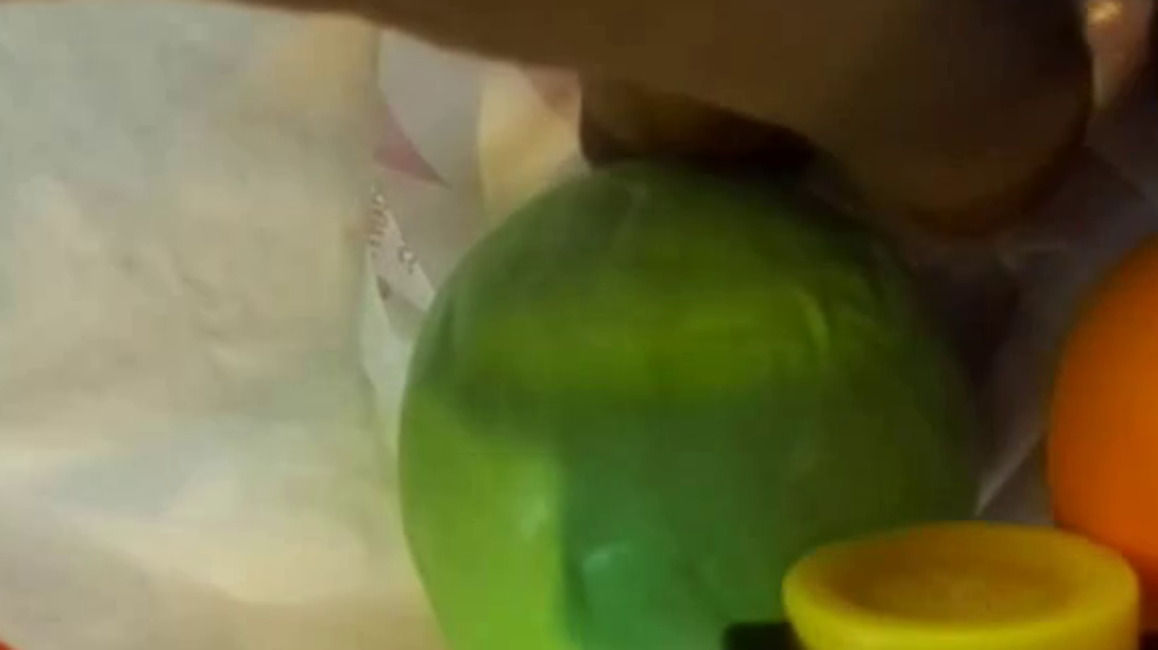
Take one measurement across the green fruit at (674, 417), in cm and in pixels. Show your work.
Actual span ≈ 6.8 cm
Endpoints: (436, 617), (883, 244)
Span in the image = sqrt((883 - 436)^2 + (617 - 244)^2) = 582 px
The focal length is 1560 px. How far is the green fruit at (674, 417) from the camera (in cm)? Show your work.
Depth = focal length * actual span / span in the image = 1560 * 6.8 / 582 = 18.2 cm
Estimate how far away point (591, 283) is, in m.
0.173
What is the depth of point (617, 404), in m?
0.170
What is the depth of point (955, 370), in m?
0.187
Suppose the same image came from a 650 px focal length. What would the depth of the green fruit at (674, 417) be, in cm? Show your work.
Depth = focal length * actual span / span in the image = 650 * 6.8 / 582 = 7.6 cm
